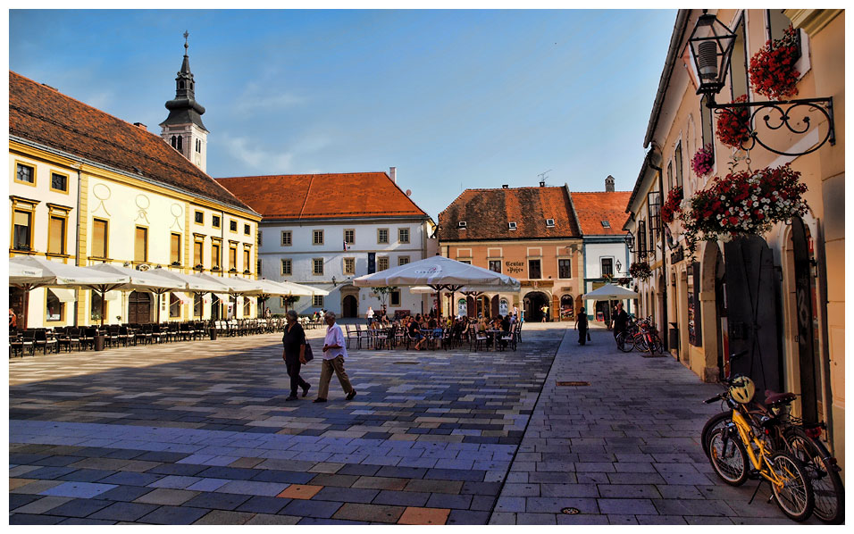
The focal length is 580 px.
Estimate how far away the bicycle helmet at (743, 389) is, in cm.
475.0
